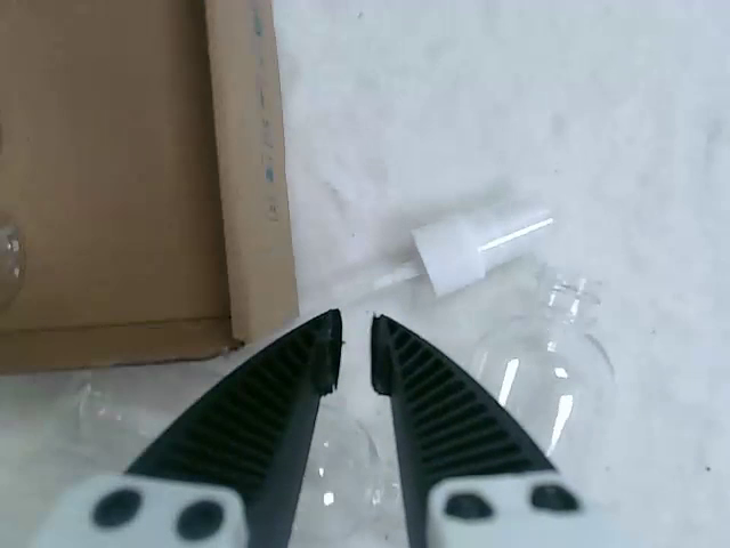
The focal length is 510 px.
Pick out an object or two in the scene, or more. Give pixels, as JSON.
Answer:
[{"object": "uncapped clear bottle", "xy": [549, 359]}]

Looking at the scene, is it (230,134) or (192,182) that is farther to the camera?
(192,182)

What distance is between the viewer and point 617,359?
0.567 feet

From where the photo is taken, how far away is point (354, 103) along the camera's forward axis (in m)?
0.182

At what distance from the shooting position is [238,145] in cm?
13.7

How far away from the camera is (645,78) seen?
173 millimetres

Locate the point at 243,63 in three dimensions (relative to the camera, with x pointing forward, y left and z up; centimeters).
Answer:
(14.7, 3.7, 6.0)

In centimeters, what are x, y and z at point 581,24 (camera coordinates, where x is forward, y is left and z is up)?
(17.5, -7.0, 8.5)

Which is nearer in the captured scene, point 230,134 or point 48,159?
point 230,134

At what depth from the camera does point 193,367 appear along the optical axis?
0.612 feet

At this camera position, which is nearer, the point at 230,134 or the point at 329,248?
the point at 230,134

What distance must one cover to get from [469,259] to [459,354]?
0.035 metres

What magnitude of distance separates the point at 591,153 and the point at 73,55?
190mm

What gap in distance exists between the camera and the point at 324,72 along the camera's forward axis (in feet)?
0.600

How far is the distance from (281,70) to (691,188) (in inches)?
5.75

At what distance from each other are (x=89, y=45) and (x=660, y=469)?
0.824ft

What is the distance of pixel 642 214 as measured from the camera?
172mm

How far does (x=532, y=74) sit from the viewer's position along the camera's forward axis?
176 millimetres
